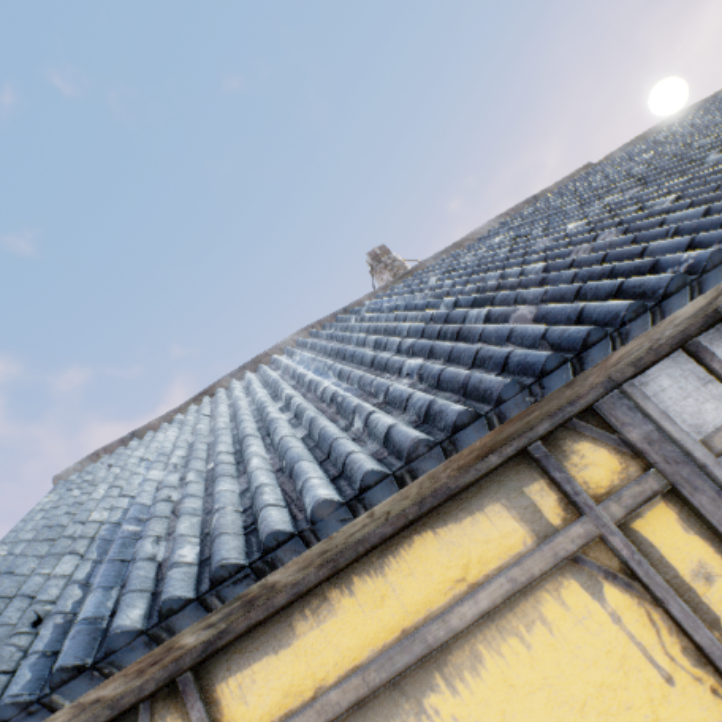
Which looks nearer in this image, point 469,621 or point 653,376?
point 469,621

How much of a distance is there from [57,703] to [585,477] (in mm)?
2145

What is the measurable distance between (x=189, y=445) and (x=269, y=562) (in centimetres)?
254

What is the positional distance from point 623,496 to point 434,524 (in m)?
0.79

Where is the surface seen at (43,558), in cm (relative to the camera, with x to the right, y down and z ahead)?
(-192, 120, 287)

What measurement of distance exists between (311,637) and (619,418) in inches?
64.8

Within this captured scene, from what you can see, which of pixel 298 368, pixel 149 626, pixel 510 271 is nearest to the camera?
pixel 149 626

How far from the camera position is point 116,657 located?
148 cm

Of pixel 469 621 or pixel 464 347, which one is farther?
pixel 464 347

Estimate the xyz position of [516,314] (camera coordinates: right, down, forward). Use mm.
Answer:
(746, -214, 2522)

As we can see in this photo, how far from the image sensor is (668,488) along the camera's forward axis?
215 cm

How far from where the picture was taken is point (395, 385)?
2.37m

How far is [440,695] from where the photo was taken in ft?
6.10

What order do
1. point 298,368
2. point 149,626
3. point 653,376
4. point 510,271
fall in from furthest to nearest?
1. point 298,368
2. point 510,271
3. point 653,376
4. point 149,626

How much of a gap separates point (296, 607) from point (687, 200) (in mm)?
2828

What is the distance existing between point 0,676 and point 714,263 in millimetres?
2947

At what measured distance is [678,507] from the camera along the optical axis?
214 cm

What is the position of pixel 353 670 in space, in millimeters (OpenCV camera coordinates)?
(-30, 1233, 1922)

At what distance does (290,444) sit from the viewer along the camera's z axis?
2349 millimetres

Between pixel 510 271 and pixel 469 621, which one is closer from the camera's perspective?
pixel 469 621

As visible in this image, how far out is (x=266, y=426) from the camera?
10.2 ft

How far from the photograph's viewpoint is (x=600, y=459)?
7.44 feet

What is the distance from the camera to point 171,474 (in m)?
3.08
